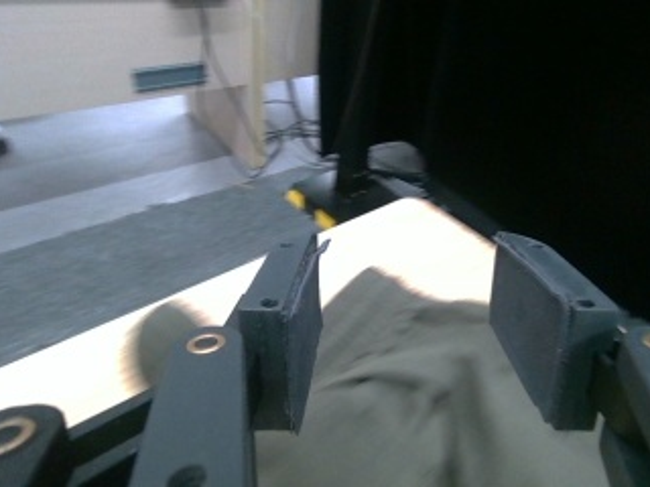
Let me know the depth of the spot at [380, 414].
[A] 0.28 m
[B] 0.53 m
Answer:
[A]
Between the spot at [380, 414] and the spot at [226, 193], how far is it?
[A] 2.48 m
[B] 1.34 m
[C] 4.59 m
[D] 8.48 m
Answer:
[B]
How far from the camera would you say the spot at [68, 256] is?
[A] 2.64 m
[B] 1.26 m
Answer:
[B]
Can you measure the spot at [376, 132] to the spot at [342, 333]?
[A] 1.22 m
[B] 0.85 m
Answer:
[A]
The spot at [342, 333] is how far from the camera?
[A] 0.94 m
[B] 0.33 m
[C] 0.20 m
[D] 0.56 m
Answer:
[B]
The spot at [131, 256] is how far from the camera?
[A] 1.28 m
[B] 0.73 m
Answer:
[A]
